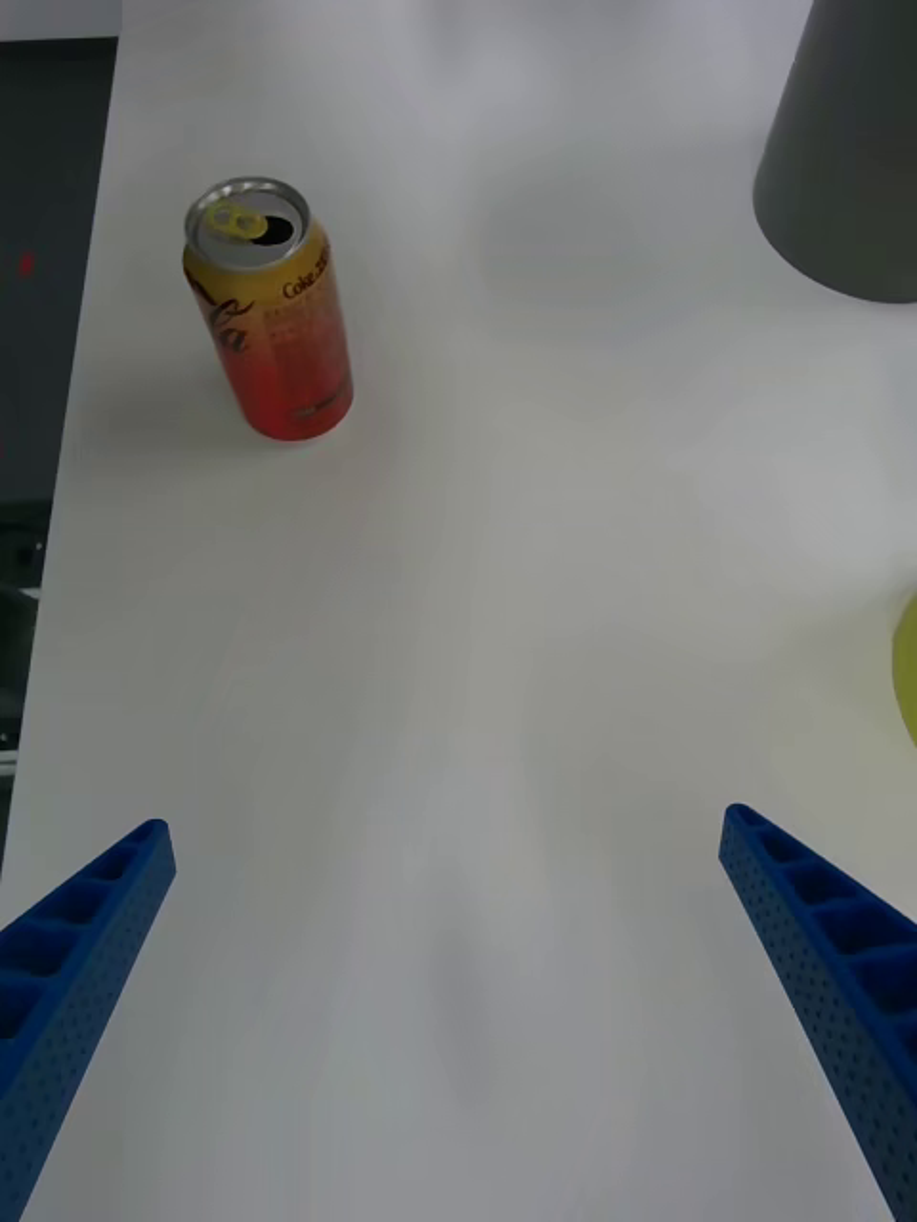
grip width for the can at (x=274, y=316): 2.4 inches
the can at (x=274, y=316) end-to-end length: 5.1 inches
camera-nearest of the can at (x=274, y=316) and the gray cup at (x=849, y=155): the can
